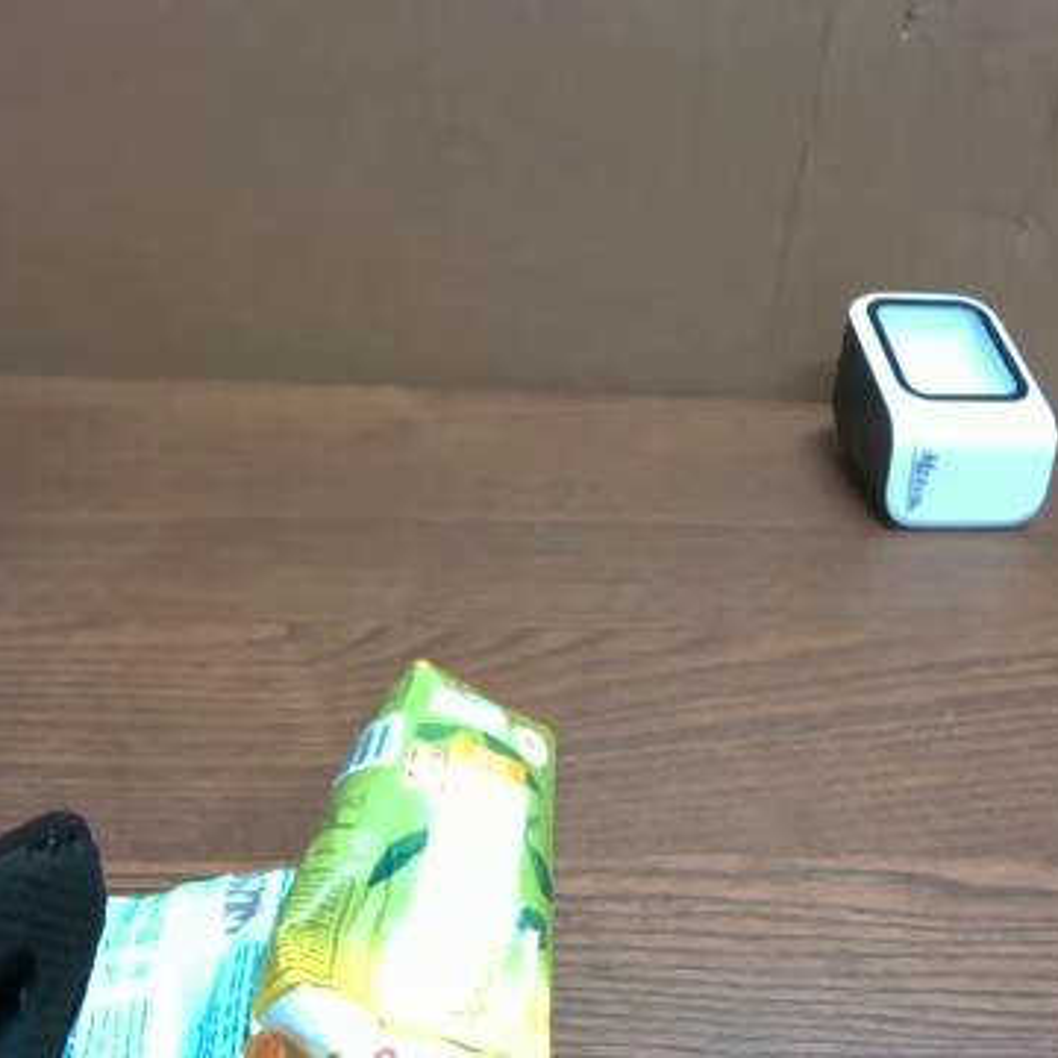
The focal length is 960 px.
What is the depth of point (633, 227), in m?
0.583
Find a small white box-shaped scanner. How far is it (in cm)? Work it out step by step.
Location: (938, 401)
Opposite edges: (833, 411), (1050, 411)
Apparent size = 1050 − 833 = 217 px
True size ≈ 11.2 cm
Distance = focal length × true size / apparent size = 960 × 11.2 / 217 = 49.5 cm
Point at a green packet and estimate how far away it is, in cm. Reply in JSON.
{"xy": [409, 968], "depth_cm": 22.2}
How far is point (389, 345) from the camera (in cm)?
61.7
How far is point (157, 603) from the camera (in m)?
0.404
